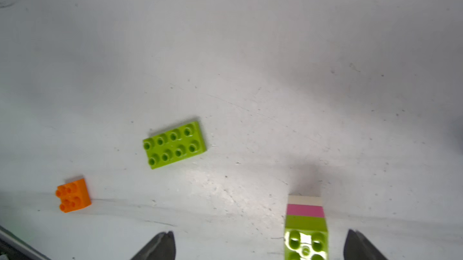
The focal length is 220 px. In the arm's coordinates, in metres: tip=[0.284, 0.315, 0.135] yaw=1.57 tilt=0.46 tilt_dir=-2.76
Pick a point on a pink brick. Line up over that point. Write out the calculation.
Pink brick: at (299, 210)
Spot straight below the gripper: (284, 171)
Offset right in the image ≈ 0.014 m
Offset up in the image ≈ -0.023 m
Image right, in the arm's axes = (cos(yaw), sin(yaw)) = (cos(1.57), sin(1.57)) = (0.001, 1.000)
Image up, in the arm's axes = (-sin(yaw), cos(yaw)) = (-1.000, 0.001)
Move = offset right × image right + offset up × image up = 0.014 × (0.001, 1.000) + (-0.023) × (-1.000, 0.001) = (0.023, 0.014) m
Goal = tip + move = (0.284, 0.315) + (0.023, 0.014) = (0.307, 0.329) m
Length of the move = √(0.023² + 0.014²) = 0.027 m
Lined up before the move (within 0.02 m)? 0.027 ≥ 0.02, so no
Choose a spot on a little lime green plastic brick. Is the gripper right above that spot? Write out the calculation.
Little lime green plastic brick: at (179, 144)
Spot straight below the gripper: (284, 171)
Offset right in the image ≈ -0.107 m
Offset up in the image ≈ 0.023 m
Image right, in the arm's axes = (cos(yaw), sin(yaw)) = (cos(1.57), sin(1.57)) = (0.001, 1.000)
Image up, in the arm's axes = (-sin(yaw), cos(yaw)) = (-1.000, 0.001)
Move = offset right × image right + offset up × image up = -0.107 × (0.001, 1.000) + 0.023 × (-1.000, 0.001) = (-0.023, -0.107) m
Goal = tip + move = (0.284, 0.315) + (-0.023, -0.107) = (0.261, 0.208) m
Length of the move = √((-0.023)² + (-0.107)²) = 0.109 m
Lined up (within 0.02 m)? 0.109 ≥ 0.02, so no
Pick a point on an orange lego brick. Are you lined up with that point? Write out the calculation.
Orange lego brick: at (71, 192)
Spot straight below the gripper: (284, 171)
Offset right in the image ≈ -0.243 m
Offset up in the image ≈ -0.033 m
Image right, in the arm's axes = (cos(yaw), sin(yaw)) = (cos(1.57), sin(1.57)) = (0.001, 1.000)
Image up, in the arm's axes = (-sin(yaw), cos(yaw)) = (-1.000, 0.001)
Move = offset right × image right + offset up × image up = -0.243 × (0.001, 1.000) + (-0.033) × (-1.000, 0.001) = (0.033, -0.243) m
Goal = tip + move = (0.284, 0.315) + (0.033, -0.243) = (0.317, 0.072) m
Length of the move = √(0.033² + (-0.243)²) = 0.245 m
Lined up (within 0.02 m)? 0.245 ≥ 0.02, so no
